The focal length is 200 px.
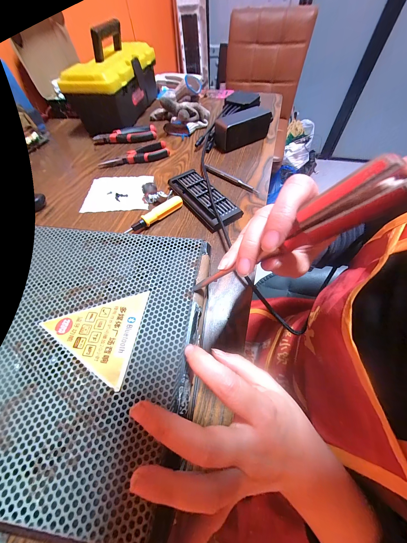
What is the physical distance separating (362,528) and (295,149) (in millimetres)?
1608

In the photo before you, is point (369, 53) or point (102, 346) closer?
point (102, 346)

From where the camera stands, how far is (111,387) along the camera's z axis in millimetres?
128

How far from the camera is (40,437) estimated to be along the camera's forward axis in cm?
11.5

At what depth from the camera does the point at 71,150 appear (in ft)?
1.635

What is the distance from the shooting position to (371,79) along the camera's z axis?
123.6cm

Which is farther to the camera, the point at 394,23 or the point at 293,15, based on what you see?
the point at 394,23

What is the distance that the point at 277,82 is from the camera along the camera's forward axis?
3.157 ft

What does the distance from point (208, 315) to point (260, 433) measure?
0.137 m

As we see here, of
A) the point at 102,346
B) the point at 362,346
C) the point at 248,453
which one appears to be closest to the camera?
the point at 248,453

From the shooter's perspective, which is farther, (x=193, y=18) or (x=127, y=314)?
(x=193, y=18)

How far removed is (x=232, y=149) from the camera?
473 mm

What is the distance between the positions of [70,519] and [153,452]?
4.4 centimetres

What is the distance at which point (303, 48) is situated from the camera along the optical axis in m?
0.841

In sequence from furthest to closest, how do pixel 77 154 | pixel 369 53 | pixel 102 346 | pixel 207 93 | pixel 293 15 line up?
pixel 369 53, pixel 293 15, pixel 207 93, pixel 77 154, pixel 102 346

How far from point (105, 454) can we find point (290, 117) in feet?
5.562

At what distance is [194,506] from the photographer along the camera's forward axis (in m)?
0.100

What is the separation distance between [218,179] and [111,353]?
15.05 inches

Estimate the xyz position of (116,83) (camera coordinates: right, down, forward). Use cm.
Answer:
(-20.4, -44.3, 46.8)

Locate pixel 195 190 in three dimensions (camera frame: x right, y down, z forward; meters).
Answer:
(-0.016, -0.155, 0.379)

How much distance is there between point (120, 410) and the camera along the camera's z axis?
0.399 feet

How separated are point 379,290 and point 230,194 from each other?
0.288 m

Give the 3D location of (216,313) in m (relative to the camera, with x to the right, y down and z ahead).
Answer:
(0.017, 0.053, 0.253)
